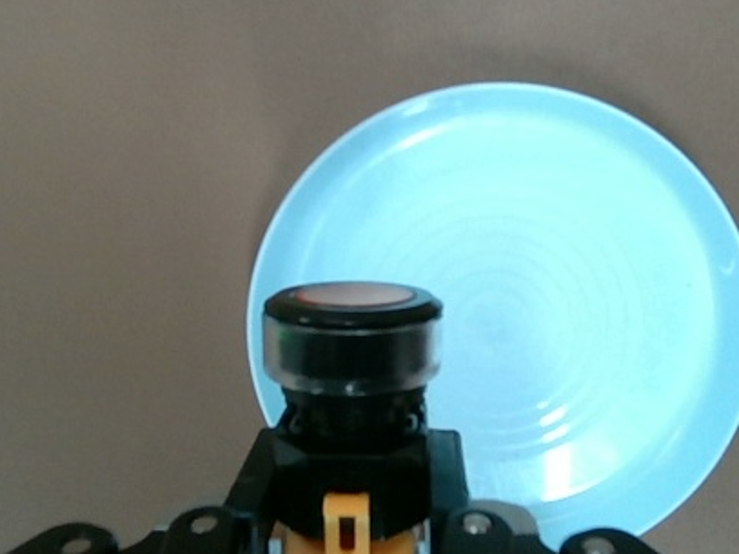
**For this image, determine the depth of point (215, 91).**
around 26.8 cm

**Estimate the real-world distance between the orange switch @ (351, 369) and the blue plate @ (614, 315).**
around 16.8 cm

**Compute the depth of the blue plate @ (614, 315) in camera coordinates.**
around 26.5 cm

**depth of the orange switch @ (351, 369)**
around 12.8 cm

**Which lies at the greater depth: point (730, 177) or point (304, 349)?**
point (730, 177)

